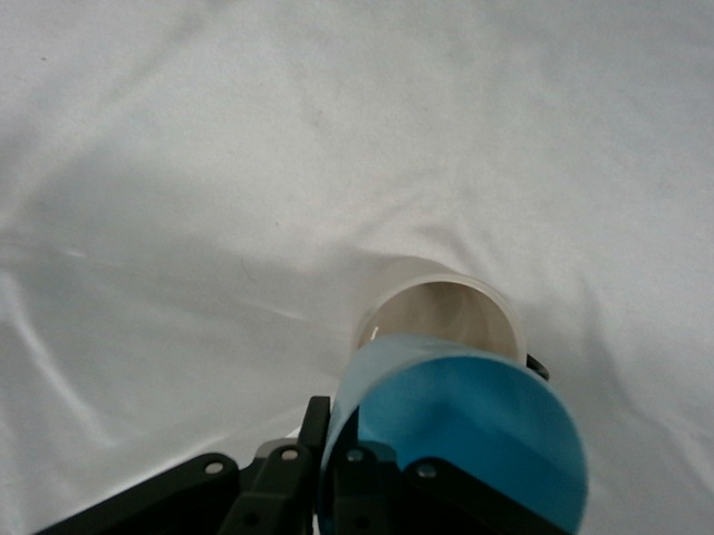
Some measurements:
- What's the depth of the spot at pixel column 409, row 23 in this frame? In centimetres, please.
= 27.6
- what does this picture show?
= a black gripper at the rim of a blue cup, with a whitish cup just behind it on a wrinkled pale cloth.
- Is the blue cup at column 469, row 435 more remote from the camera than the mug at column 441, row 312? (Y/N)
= N
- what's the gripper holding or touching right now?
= the rim of a blue cup
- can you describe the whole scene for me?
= a black gripper reaches in from the bottom edge and has its fingers on either side of a blue cup's wall. right behind that cup is a whitish cup, with a small dark piece sticking out near its right side. everything sits on a wrinkled, pale grey-white cloth with soft shadows.
